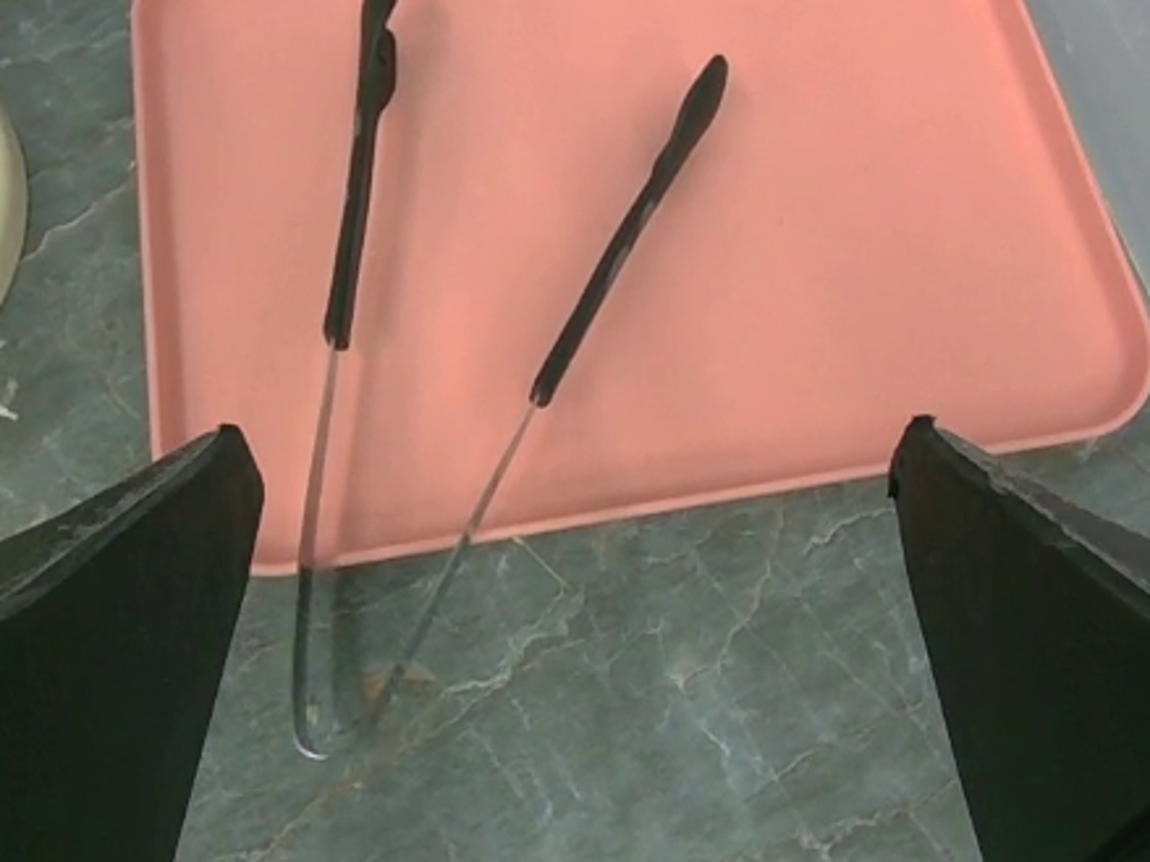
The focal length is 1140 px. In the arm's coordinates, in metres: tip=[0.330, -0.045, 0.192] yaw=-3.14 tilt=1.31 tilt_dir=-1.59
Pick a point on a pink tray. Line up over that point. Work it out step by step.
Pink tray: at (873, 281)
Going straight down, the gripper lands at: (520, 653)
Gap right in the picture ~ 0.111 m
Gap up in the picture ~ 0.118 m
Picture right, in the arm's axes = (cos(yaw), sin(yaw)) = (cos(-3.14), sin(-3.14)) = (-1.000, -0.002)
Picture up, in the arm's axes = (-sin(yaw), cos(yaw)) = (0.002, -1.000)
Move = gap right * picture right + gap up * picture up = 0.111 * (-1.000, -0.002) + 0.118 * (0.002, -1.000) = (-0.111, -0.118) m
Target = tip + move = (0.330, -0.045) + (-0.111, -0.118) = (0.219, -0.163) m
Distance to move = sqrt((-0.111)**2 + (-0.118)**2) = 0.162 m
Lined up before the move (within 0.02 m)? 0.162 >= 0.02, so no
